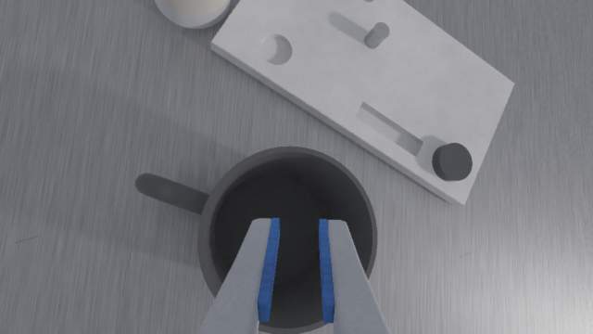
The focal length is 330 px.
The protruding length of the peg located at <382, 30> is 1.5 cm.
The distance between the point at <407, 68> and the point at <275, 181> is 12.4 cm.
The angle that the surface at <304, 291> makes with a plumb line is 5 degrees.
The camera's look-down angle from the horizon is 74 degrees.
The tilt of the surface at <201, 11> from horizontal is 89 degrees.
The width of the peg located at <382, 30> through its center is 1.1 cm.
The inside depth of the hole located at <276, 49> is 0.5 cm.
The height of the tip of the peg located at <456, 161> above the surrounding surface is 0.8 cm.
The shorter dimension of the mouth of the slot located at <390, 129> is 1.3 cm.
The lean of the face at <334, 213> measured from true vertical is 5 degrees.
